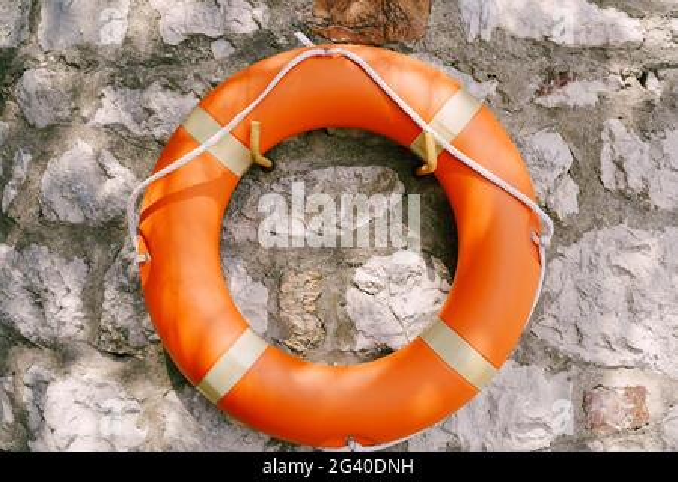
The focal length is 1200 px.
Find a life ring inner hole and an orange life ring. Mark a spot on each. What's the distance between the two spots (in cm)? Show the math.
Life ring inner hole: pixel (339, 273), depth ≈ 225.6 cm
Orange life ring: pixel (284, 374), depth ≈ 210.9 cm
Difference across the image ≈ 19.9 cm
Depth difference = 225.6 - 210.9 = 14.7 cm
Straight-line distance = sqrt(difference across the image^2 + depth difference^2) = sqrt(19.9^2 + 14.7^2) = 24.7 cm
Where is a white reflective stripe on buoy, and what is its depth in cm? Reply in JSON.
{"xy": [232, 365], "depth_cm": 210.5}
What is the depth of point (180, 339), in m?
2.113
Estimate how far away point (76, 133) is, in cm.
228.2
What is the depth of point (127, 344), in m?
2.245
